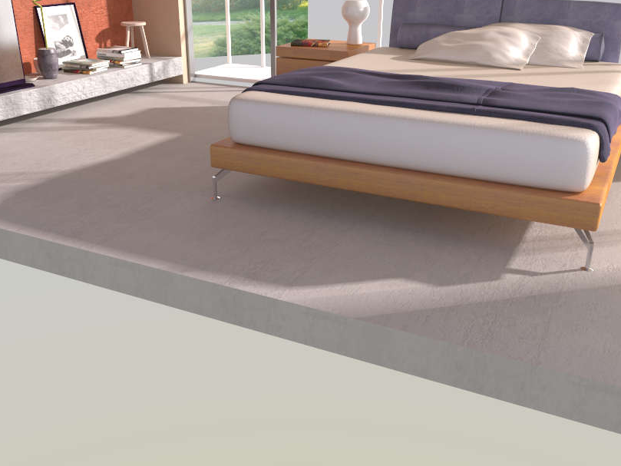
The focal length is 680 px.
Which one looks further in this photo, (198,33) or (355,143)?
(198,33)

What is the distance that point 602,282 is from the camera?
9.40 ft

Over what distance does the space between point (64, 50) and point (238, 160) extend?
10.9ft

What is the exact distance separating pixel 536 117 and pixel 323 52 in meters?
2.47

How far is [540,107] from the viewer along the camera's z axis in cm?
323

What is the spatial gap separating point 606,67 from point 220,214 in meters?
2.71

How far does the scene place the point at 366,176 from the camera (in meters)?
3.30

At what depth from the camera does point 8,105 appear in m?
5.04

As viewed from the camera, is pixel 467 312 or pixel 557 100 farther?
pixel 557 100

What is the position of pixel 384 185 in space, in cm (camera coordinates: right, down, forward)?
(36, -23, 327)

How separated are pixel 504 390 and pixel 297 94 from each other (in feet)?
6.26

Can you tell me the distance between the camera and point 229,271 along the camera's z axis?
2932 mm

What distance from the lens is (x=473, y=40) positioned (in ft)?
15.1

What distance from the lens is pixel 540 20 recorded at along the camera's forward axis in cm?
489

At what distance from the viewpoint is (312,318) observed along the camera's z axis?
2659 millimetres

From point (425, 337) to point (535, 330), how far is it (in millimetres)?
411

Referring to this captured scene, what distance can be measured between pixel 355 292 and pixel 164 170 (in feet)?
6.34

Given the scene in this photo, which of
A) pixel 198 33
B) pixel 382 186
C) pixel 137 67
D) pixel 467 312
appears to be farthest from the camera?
pixel 198 33

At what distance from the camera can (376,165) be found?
3.33m

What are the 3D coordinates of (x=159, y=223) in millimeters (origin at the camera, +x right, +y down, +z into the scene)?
(-764, -47, 3425)

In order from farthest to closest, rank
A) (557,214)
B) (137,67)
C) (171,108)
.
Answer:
(137,67)
(171,108)
(557,214)

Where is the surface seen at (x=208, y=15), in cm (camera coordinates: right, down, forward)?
(-353, -751, 2340)

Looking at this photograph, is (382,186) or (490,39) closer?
(382,186)
